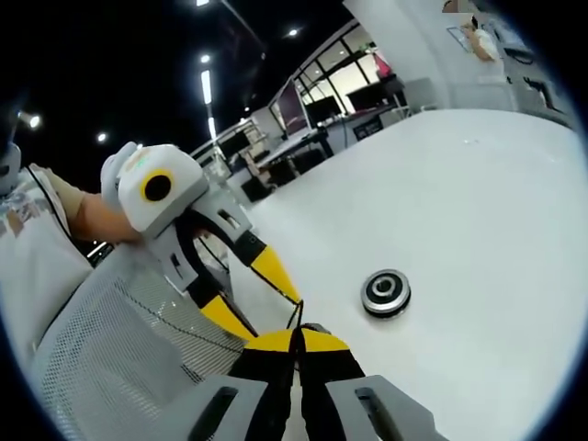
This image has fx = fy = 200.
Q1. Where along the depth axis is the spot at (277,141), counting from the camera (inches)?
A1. approx. 173.5 inches

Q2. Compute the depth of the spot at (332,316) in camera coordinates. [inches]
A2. approx. 6.5 inches

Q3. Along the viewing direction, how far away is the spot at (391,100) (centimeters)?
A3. approx. 180.0 centimeters

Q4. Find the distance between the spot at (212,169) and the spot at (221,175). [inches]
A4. approx. 13.5 inches

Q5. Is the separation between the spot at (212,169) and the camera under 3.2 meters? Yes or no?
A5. no

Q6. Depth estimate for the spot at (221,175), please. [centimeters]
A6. approx. 422.2 centimeters

